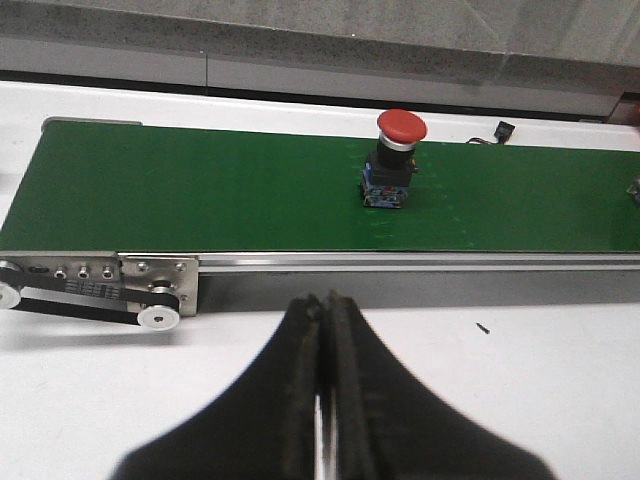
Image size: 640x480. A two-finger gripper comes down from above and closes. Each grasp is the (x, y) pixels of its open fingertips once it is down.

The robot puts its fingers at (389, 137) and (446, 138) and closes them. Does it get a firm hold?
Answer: No

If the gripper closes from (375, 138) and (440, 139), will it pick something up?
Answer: No

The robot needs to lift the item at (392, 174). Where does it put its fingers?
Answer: [[357, 154], [426, 156]]

